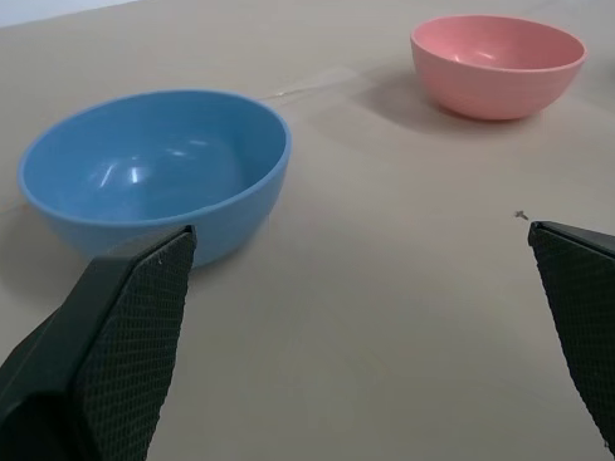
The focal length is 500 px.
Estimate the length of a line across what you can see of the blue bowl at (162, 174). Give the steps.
Real size ≈ 12.8 cm
Edges: (22, 159), (280, 187)
Size in pixels = sqrt((280 - 22)^2 + (187 - 159)^2) = 260 px
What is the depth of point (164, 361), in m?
0.08
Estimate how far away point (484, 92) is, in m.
0.34
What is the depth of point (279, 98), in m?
0.42
